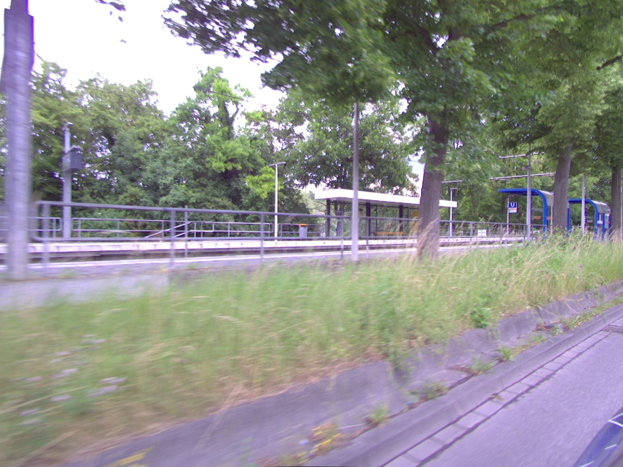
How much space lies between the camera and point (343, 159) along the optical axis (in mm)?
27567

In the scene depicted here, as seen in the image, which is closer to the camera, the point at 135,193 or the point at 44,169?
the point at 135,193

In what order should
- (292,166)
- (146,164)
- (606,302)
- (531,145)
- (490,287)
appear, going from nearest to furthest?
(490,287), (606,302), (531,145), (146,164), (292,166)

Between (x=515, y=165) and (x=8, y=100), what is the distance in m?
47.0

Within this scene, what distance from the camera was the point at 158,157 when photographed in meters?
22.8

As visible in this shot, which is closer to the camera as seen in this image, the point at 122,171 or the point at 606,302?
the point at 606,302

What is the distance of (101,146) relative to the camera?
27964 millimetres

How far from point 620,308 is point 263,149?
2566 cm

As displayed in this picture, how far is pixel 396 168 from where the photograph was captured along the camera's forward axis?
27775 mm

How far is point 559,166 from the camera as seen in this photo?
13309 millimetres

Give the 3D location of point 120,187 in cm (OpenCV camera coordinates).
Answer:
(-1161, -269, 2339)

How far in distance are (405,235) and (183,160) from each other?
1847 centimetres

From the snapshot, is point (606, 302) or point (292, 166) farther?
point (292, 166)

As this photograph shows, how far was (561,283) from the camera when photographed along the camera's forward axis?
6.28 meters

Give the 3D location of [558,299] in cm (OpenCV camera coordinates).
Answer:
(405, 104, 637)

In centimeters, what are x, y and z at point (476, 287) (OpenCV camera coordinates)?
(241, 77, 568)

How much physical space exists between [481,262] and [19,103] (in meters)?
7.16

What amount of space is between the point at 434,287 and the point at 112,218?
20547 millimetres

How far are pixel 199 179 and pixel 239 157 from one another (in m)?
2.88

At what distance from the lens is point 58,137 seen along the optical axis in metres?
21.8

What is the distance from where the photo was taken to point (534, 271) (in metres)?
6.61

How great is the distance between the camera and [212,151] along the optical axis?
24206 mm

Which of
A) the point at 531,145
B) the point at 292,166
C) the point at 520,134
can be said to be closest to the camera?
the point at 520,134
